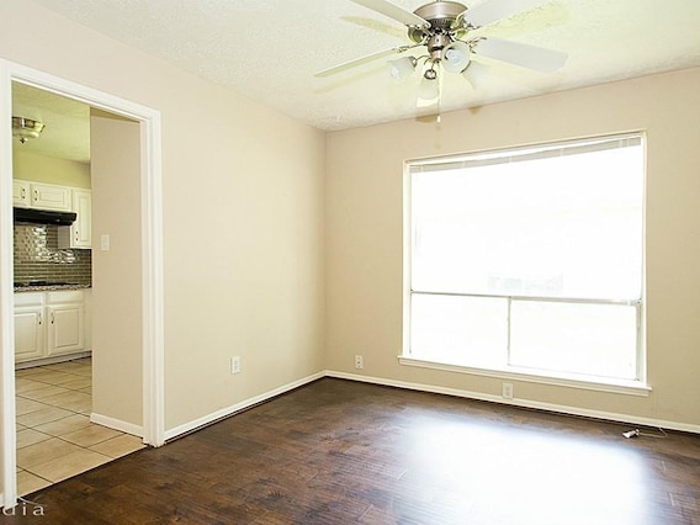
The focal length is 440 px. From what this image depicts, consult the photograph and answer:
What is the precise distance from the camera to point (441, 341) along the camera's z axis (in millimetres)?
4229

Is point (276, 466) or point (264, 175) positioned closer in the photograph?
point (276, 466)

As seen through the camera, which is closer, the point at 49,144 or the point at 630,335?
the point at 630,335

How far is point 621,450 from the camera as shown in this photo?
2893mm

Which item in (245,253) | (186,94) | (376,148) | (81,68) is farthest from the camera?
(376,148)

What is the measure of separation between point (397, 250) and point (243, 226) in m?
1.50

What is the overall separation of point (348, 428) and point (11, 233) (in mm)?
2432

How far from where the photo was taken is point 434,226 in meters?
4.25

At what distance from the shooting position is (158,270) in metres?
2.97

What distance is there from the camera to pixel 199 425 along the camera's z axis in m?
3.27

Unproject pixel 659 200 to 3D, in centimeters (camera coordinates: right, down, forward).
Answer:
(225, -45, 326)

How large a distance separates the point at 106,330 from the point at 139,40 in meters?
2.01

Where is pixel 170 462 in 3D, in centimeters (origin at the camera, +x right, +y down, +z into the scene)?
(-110, 122, 271)

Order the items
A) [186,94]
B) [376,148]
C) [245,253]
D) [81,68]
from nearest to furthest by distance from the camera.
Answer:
[81,68]
[186,94]
[245,253]
[376,148]

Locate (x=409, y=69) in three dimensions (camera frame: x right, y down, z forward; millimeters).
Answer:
(289, -934, 2156)

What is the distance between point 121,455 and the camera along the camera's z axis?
2.79 metres

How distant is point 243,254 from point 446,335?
2.01 metres

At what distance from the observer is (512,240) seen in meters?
3.86

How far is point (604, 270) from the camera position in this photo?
3513mm

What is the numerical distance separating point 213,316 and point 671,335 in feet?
11.1

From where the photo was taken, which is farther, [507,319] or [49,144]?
[49,144]

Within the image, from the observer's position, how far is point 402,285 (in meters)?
4.30

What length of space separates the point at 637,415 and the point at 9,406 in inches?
158
